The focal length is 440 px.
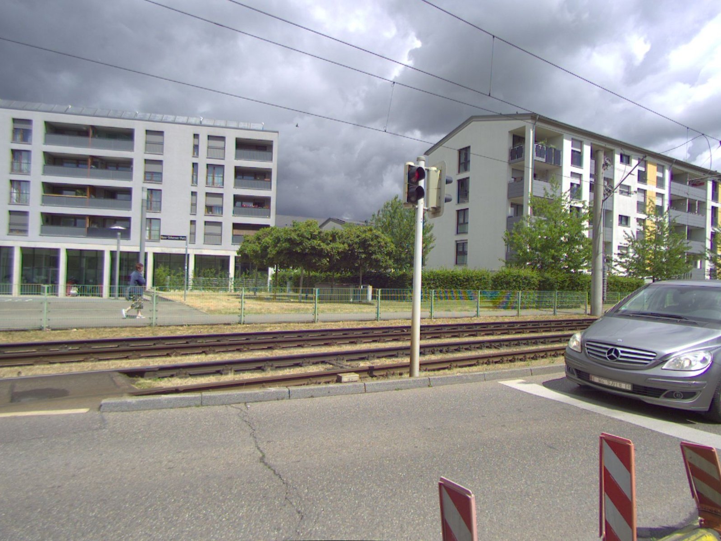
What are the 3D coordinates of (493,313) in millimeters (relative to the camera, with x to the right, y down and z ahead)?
(5650, 1744, 19255)

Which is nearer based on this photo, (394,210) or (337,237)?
(337,237)

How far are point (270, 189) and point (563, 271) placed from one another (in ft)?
96.2

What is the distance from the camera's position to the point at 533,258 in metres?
27.9

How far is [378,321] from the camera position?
50.9 ft

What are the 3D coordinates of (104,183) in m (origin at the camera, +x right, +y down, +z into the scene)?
(-24.84, -8.08, 41.84)

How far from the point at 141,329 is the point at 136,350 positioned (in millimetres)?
3366

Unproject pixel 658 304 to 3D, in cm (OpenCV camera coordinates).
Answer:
(467, 51, 722)

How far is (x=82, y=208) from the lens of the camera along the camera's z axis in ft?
136

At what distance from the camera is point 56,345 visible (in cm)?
886

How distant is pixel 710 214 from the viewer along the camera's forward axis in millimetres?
52099

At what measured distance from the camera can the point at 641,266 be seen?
126 ft

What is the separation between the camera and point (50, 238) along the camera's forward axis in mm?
40760

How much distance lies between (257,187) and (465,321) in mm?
32961

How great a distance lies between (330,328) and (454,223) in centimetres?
3150

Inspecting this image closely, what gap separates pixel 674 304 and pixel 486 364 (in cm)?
321

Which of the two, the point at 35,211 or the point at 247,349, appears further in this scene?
the point at 35,211

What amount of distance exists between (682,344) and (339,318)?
431 inches

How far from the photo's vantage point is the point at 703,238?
5086 centimetres

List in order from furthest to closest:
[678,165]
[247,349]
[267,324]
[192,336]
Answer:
1. [678,165]
2. [267,324]
3. [192,336]
4. [247,349]

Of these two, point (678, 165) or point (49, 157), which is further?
point (678, 165)

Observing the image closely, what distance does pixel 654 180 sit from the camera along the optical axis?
45.7 meters

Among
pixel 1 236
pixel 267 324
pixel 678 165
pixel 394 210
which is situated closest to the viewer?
pixel 267 324
